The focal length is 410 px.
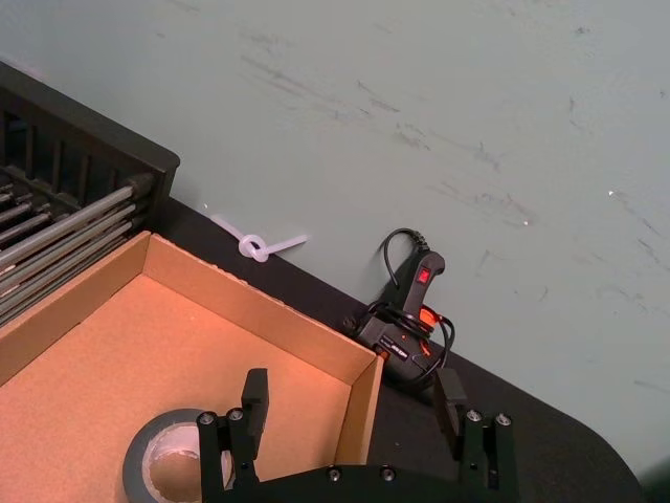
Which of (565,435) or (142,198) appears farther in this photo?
(565,435)

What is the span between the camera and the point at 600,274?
340 mm

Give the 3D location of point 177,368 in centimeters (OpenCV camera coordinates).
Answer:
(-10.6, 7.3, 27.1)

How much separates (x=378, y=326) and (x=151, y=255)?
0.601ft

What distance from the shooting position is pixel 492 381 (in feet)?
1.331

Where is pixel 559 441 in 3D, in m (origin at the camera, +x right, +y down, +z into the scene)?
(0.206, 0.171, 0.380)

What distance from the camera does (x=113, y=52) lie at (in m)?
0.366

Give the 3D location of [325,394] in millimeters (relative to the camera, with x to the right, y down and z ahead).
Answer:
(-9, 102, 307)

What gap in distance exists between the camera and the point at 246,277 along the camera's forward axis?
37.2 centimetres

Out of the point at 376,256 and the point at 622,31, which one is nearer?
the point at 622,31

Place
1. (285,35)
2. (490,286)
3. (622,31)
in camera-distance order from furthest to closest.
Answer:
(490,286) → (285,35) → (622,31)

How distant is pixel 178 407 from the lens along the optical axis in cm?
25.1

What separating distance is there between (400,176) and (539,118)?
0.364 ft

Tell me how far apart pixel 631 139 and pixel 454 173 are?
12.3 centimetres

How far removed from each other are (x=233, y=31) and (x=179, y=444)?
0.996 feet

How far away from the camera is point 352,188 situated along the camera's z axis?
14.24 inches

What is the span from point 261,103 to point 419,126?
0.441 feet

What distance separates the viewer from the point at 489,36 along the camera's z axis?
28.4 cm

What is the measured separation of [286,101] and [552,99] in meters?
0.203

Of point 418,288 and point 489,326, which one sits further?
point 489,326

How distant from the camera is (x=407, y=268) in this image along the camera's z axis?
0.358m

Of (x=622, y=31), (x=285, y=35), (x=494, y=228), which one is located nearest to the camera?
(x=622, y=31)

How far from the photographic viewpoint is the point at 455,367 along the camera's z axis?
1.313ft
